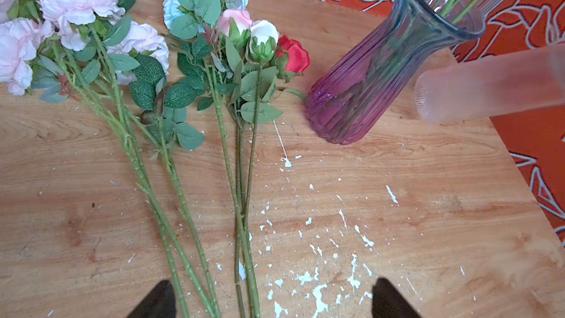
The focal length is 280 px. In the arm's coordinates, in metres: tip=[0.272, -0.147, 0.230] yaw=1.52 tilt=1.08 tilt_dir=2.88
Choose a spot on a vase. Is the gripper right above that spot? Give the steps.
Vase: pixel (350, 97)
Spot straight below the gripper: (185, 316)
Gap right in the picture ≈ 0.165 m
Gap up in the picture ≈ 0.226 m
Picture right, in the arm's axes = (cos(yaw), sin(yaw)) = (cos(1.52), sin(1.52)) = (0.051, 0.999)
Picture up, in the arm's axes = (-sin(yaw), cos(yaw)) = (-0.999, 0.051)
Move = gap right × picture right + gap up × picture up = 0.165 × (0.051, 0.999) + 0.226 × (-0.999, 0.051) = (-0.217, 0.176) m
New position = tip + move = (0.272, -0.147) + (-0.217, 0.176) = (0.055, 0.029) m
Distance to move = √((-0.217)² + 0.176²) = 0.279 m
Lined up (within 0.02 m)? 0.279 ≥ 0.02, so no
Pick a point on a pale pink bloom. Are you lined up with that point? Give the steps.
Pale pink bloom: pixel (13, 42)
Spot straight below the gripper: (185, 316)
Gap right in the picture ≈ -0.198 m
Gap up in the picture ≈ 0.207 m
Picture right, in the arm's axes = (cos(yaw), sin(yaw)) = (cos(1.52), sin(1.52)) = (0.051, 0.999)
Picture up, in the arm's axes = (-sin(yaw), cos(yaw)) = (-0.999, 0.051)
Move = gap right × picture right + gap up × picture up = -0.198 × (0.051, 0.999) + 0.207 × (-0.999, 0.051) = (-0.217, -0.187) m
New position = tip + move = (0.272, -0.147) + (-0.217, -0.187) = (0.055, -0.334) m
Distance to move = √((-0.217)² + (-0.187)²) = 0.286 m
Lined up (within 0.02 m)? 0.286 ≥ 0.02, so no
